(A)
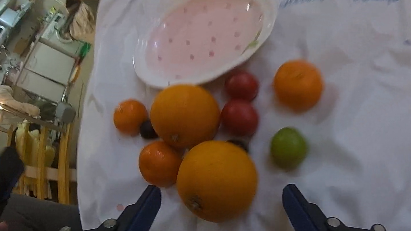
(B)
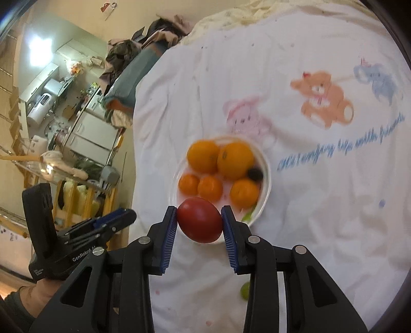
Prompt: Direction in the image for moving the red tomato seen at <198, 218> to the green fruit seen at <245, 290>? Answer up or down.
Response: Down.

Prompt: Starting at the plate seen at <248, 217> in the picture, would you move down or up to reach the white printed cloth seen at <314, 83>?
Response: Up.

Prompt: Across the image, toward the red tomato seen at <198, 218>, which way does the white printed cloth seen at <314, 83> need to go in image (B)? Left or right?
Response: Left.

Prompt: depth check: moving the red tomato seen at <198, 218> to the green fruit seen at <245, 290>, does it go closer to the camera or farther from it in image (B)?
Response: Farther.

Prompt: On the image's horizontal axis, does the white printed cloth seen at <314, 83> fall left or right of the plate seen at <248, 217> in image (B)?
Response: Right.

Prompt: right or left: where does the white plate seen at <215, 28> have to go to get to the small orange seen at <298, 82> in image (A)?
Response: Right.

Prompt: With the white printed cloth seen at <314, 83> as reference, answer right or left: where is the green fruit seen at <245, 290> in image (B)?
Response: Left.

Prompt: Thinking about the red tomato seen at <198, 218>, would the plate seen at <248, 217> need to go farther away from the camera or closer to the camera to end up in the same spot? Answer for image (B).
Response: Closer.

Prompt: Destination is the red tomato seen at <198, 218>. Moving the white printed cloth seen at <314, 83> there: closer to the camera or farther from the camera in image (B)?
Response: Closer.

